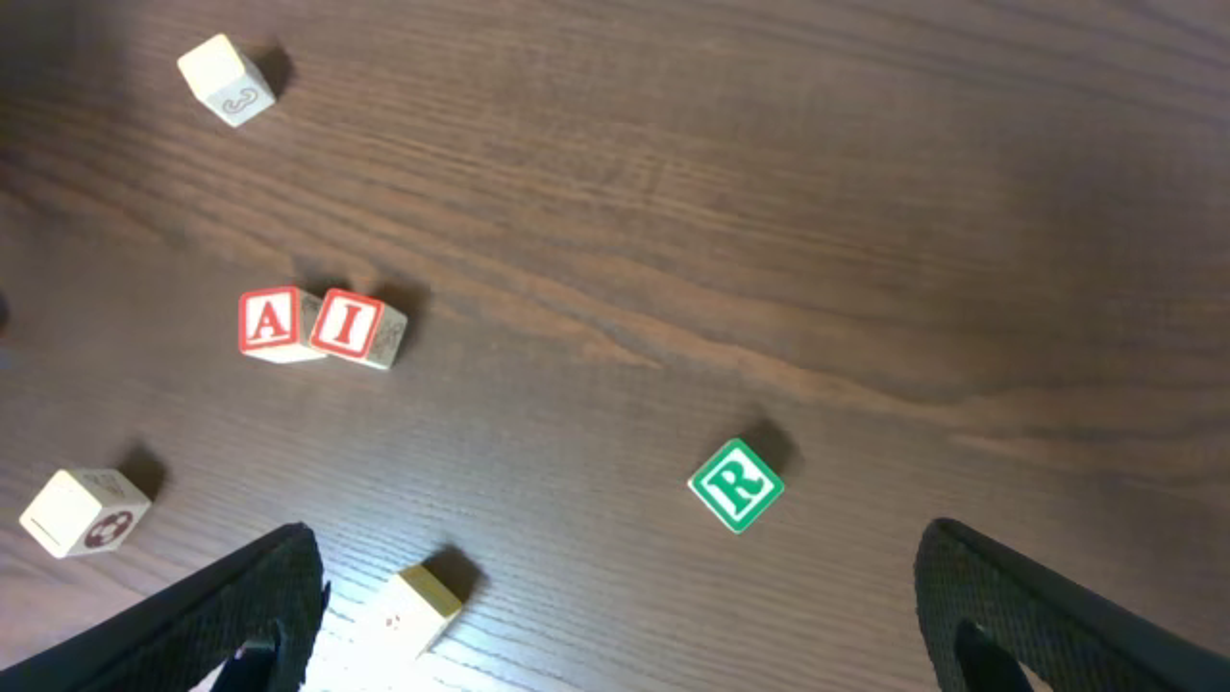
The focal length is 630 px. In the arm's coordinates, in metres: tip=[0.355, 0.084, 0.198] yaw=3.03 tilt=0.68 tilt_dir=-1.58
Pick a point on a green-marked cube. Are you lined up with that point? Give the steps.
Green-marked cube: at (737, 483)
Where the gripper would land if lowered vertically: (646, 522)
Error right in the picture ~ 0.039 m
Error up in the picture ~ 0.017 m
Picture right, in the arm's axes = (cos(yaw), sin(yaw)) = (cos(3.03), sin(3.03)) = (-0.994, 0.111)
Picture up, in the arm's axes = (-sin(yaw), cos(yaw)) = (-0.111, -0.994)
Move = error right * picture right + error up * picture up = 0.039 * (-0.994, 0.111) + 0.017 * (-0.111, -0.994) = (-0.041, -0.013) m
New position = tip + move = (0.355, 0.084) + (-0.041, -0.013) = (0.314, 0.071) m
Distance to move = sqrt((-0.041)**2 + (-0.013)**2) = 0.043 m
Lined up (within 0.02 m)? 0.043 >= 0.02, so no
